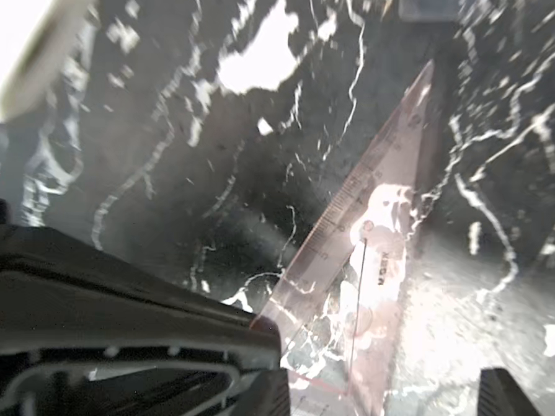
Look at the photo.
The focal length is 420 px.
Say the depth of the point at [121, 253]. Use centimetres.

About 22.0 cm.

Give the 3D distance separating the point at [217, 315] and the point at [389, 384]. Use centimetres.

About 7.3 cm.

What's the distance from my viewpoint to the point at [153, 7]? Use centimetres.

About 18.9 cm.

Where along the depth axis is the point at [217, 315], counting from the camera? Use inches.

About 5.7 in.

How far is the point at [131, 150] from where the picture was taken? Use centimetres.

About 20.7 cm.

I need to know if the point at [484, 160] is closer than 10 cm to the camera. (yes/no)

No.

